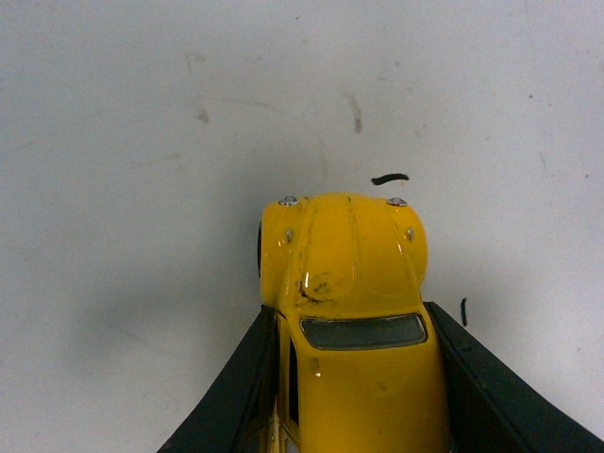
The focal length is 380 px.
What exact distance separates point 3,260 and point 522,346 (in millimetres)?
169

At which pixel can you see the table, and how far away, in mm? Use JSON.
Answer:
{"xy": [142, 142], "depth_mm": 115}

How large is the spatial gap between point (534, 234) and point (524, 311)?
0.100 feet

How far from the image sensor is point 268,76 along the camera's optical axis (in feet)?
0.421

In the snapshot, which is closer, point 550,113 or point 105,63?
point 105,63

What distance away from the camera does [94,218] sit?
0.108 metres

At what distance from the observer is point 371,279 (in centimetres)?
8.9

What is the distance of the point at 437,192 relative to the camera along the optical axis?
5.40 inches

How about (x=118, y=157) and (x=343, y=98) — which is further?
(x=343, y=98)

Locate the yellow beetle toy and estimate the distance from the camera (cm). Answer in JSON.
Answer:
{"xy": [354, 265], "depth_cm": 8.9}

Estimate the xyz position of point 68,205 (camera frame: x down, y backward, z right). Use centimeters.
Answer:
(-0.7, -10.7, -6.7)

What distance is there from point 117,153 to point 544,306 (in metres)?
0.158

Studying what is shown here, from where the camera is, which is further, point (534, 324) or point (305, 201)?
point (534, 324)

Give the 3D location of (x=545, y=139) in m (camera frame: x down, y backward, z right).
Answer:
(-0.038, -0.155, 0.101)

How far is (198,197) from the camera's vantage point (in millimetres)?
115

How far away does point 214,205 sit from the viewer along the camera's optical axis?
4.56 inches

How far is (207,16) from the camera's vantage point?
0.127 meters

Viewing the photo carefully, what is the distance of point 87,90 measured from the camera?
11.4 cm

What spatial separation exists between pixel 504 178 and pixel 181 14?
13.2 cm
